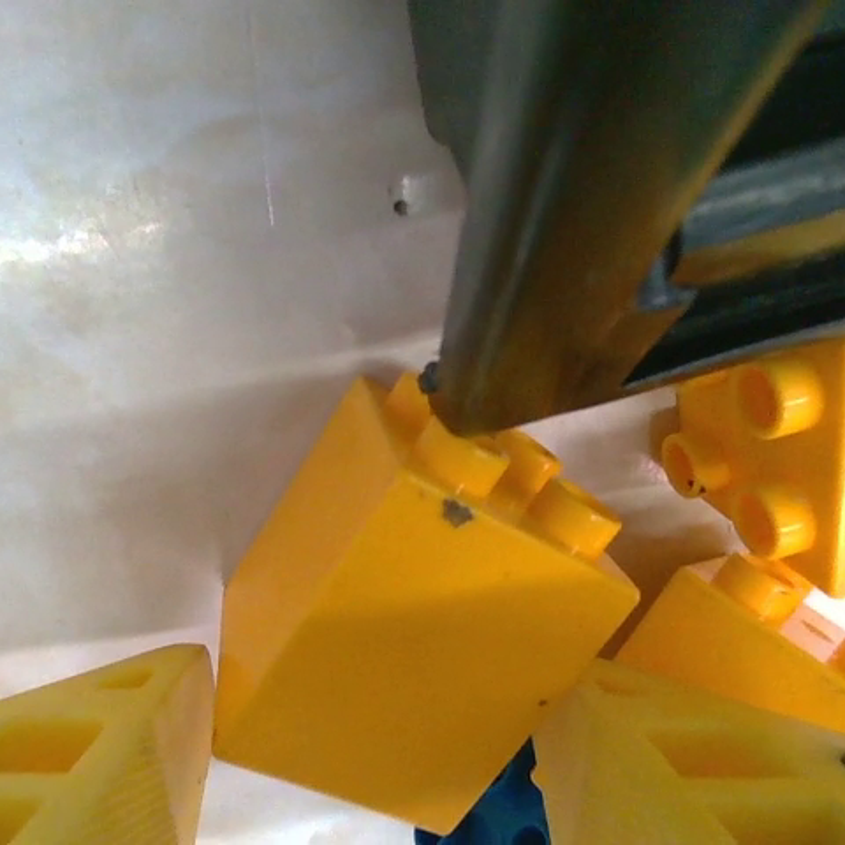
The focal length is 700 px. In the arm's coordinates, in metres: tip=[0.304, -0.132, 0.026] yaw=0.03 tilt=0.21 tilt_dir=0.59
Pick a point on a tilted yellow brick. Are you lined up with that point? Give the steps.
Tilted yellow brick: at (416, 653)
Where the gripper would land: (374, 680)
Gap right in the picture ≈ 0.002 m
Gap up in the picture ≈ 0.013 m
Picture right, in the arm's axes = (cos(yaw), sin(yaw)) = (cos(0.03), sin(0.03)) = (1.000, 0.030)
Picture up, in the arm's axes = (-sin(yaw), cos(yaw)) = (-0.030, 1.000)
Move = gap right · picture right + gap up · picture up = 0.002 · (1.000, 0.030) + 0.013 · (-0.030, 1.000) = (0.002, 0.013) m
New position = tip + move = (0.304, -0.132) + (0.002, 0.013) = (0.306, -0.119) m
Length of the move = √(0.002² + 0.013²) = 0.013 m
Lined up (within 0.02 m)? 0.013 < 0.02, so yes
